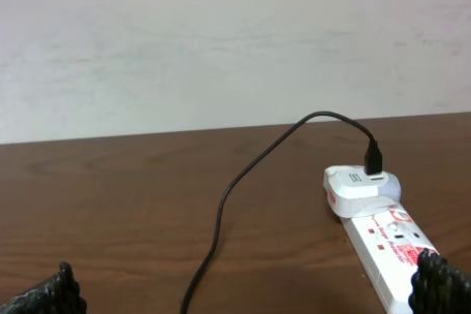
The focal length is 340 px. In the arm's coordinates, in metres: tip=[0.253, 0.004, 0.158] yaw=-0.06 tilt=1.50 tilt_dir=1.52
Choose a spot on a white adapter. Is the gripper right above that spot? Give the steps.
White adapter: pixel (387, 238)
Going straight down, the gripper lands: below the picture
Offset right in the picture: about 0.127 m
Offset up in the picture: about 0.175 m
Picture right, in the arm's axes = (cos(yaw), sin(yaw)) = (cos(-0.06), sin(-0.06)) = (0.998, -0.060)
Picture up, in the arm's axes = (-sin(yaw), cos(yaw)) = (0.060, 0.998)
Move = offset right * picture right + offset up * picture up = 0.127 * (0.998, -0.060) + 0.175 * (0.060, 0.998) = (0.137, 0.167) m
New position = tip + move = (0.253, 0.004) + (0.137, 0.167) = (0.390, 0.171) m
Distance to move = sqrt(0.137^2 + 0.167^2) = 0.216 m
Lined up (within 0.02 m)? 0.216 >= 0.02, so no
